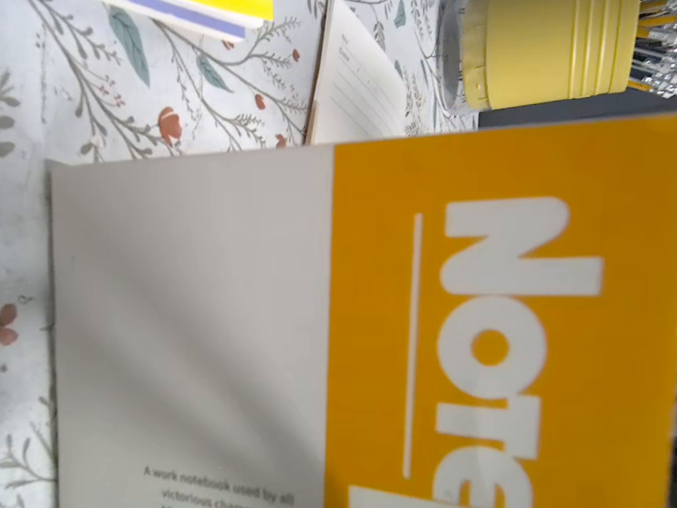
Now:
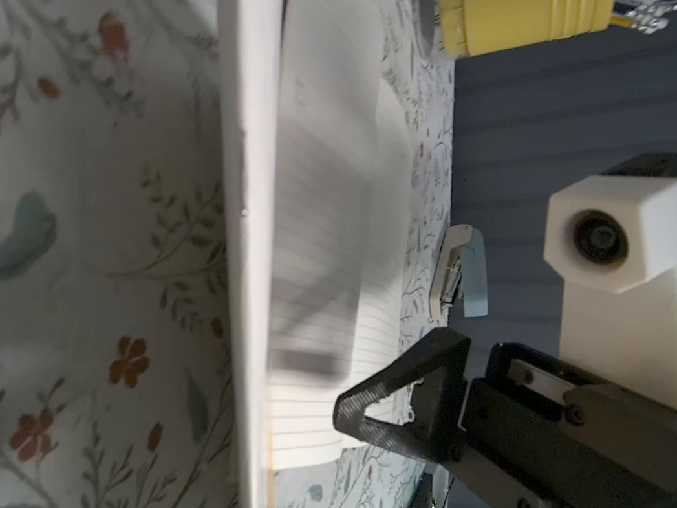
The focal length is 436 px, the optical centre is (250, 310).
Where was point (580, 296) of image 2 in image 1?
hidden
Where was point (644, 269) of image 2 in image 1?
hidden
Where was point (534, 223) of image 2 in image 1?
hidden
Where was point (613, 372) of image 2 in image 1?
hidden
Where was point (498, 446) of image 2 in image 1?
moved
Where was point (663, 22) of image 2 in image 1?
out of view
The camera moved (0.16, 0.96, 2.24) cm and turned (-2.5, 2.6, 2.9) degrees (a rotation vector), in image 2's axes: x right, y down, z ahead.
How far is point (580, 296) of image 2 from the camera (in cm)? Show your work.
Match in image 1: hidden, so can't triangulate
Depth ≈ 16.8 cm
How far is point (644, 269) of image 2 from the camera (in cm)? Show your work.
Match in image 1: hidden, so can't triangulate
Depth ≈ 13.3 cm
